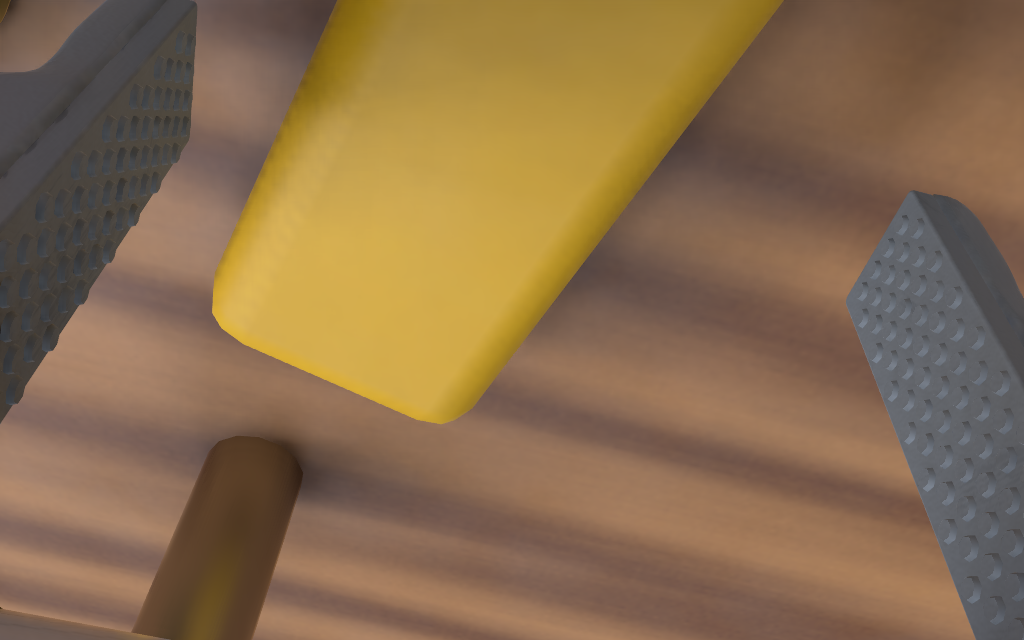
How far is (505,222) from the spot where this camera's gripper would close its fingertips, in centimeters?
1.3

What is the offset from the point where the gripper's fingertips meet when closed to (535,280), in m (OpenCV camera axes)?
(-0.002, 0.017, 0.016)

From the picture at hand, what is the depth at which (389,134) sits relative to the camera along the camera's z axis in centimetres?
14.5

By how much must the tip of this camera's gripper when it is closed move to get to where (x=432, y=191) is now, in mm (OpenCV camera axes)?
(-18, 3, 6)

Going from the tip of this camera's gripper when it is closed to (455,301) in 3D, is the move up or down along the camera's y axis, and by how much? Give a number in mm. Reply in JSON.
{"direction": "down", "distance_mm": 20}

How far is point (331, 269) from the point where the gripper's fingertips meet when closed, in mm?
42

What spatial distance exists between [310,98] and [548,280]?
48 mm

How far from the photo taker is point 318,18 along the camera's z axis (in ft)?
0.543

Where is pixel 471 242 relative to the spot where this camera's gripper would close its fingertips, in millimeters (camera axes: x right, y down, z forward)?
(-12, 11, 12)

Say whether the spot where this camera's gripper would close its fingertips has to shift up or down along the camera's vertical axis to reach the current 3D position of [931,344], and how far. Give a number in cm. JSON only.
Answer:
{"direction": "down", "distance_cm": 2.6}

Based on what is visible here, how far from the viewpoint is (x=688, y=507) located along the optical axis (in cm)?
23.7

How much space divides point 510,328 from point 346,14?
5.9cm

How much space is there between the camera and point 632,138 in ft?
0.468

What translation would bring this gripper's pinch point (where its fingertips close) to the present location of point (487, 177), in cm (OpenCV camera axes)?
(-0.9, 0.1, 0.4)

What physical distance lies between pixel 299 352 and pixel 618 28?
81mm

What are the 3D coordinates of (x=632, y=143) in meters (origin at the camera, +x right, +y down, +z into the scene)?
(0.018, -0.026, 0.143)

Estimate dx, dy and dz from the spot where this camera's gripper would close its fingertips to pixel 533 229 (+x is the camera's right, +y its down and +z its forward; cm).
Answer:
(-0.2, 0.9, 0.9)

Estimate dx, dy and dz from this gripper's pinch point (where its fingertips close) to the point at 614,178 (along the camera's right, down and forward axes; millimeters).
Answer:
(10, 2, 3)

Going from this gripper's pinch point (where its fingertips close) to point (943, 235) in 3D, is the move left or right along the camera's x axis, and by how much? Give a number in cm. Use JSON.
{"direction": "right", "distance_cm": 5.4}

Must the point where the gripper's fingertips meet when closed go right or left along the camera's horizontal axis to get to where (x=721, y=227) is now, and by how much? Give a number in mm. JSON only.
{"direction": "right", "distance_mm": 35}
